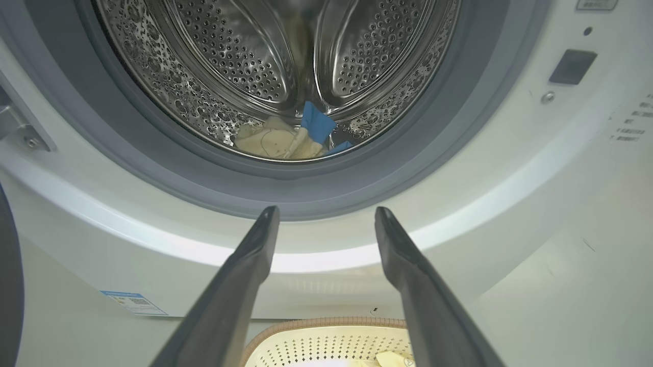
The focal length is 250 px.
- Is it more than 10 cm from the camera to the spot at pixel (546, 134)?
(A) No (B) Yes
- (B)
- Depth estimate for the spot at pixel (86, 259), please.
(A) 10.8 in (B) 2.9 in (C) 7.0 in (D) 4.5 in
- (A)
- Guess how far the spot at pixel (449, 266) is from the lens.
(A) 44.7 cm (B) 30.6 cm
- (B)
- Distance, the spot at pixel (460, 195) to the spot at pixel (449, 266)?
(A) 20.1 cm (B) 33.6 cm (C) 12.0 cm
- (C)
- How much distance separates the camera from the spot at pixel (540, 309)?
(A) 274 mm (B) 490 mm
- (B)
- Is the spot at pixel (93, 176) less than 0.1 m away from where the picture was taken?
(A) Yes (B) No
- (B)
